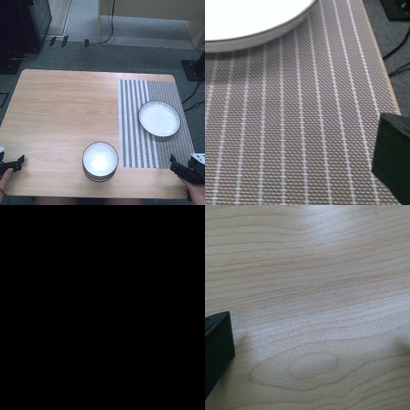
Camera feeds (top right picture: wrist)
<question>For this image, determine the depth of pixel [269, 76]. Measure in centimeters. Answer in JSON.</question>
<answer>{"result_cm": 19.6}</answer>
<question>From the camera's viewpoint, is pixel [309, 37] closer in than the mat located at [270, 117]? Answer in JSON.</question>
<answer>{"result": false}</answer>
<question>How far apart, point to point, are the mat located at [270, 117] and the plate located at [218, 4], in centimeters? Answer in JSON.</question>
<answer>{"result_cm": 13.1}</answer>
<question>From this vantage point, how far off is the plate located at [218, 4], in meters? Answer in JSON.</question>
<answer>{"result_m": 0.235}</answer>
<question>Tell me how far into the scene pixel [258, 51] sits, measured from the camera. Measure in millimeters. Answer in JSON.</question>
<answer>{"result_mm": 212}</answer>
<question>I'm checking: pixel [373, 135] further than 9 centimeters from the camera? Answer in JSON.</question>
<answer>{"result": true}</answer>
